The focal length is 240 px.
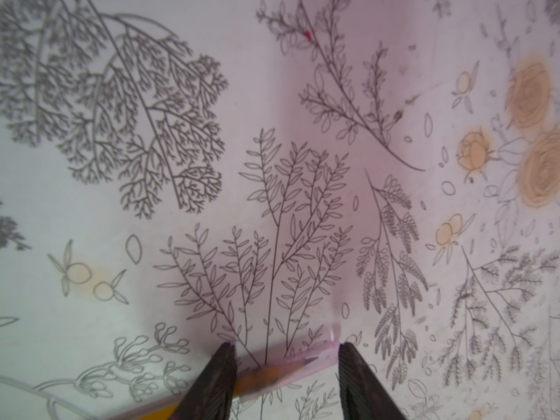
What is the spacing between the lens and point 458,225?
0.361 ft

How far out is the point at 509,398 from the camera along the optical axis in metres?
0.15

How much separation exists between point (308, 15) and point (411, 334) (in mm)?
137

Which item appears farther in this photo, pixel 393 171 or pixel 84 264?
pixel 393 171

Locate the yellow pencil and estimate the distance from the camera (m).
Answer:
(256,377), 0.097 m

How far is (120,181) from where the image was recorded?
0.07m

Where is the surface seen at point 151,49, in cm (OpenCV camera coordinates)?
(-3.6, -4.2, 6.9)

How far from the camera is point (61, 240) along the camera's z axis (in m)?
0.07

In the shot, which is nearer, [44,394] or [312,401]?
[44,394]

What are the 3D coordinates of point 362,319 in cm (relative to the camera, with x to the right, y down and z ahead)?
(3.8, 4.8, 10.6)

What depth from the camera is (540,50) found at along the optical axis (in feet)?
0.34

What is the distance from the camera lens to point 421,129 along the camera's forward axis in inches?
3.76

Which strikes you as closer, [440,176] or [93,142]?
[93,142]

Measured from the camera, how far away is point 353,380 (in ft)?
0.23

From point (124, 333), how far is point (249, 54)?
95 mm

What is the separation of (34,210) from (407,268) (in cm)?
13.7

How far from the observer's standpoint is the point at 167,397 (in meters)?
0.09

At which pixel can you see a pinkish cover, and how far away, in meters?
[319,356], 0.103 meters

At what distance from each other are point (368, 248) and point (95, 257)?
0.323 ft
